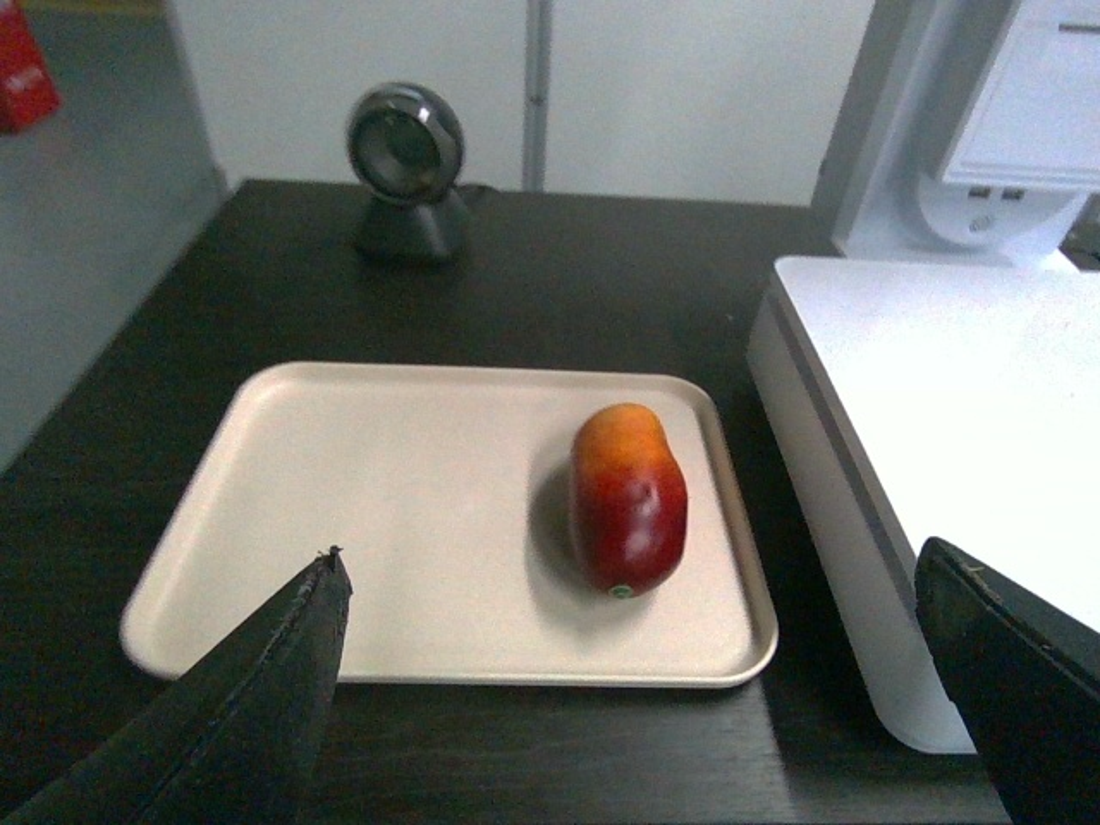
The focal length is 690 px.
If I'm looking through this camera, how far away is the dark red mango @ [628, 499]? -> Approximately 31.9 centimeters.
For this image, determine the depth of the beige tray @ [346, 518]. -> That's 37.1 centimeters.
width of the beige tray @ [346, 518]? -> roughly 29.9 centimeters
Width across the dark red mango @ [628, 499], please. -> Roughly 5.6 centimeters.
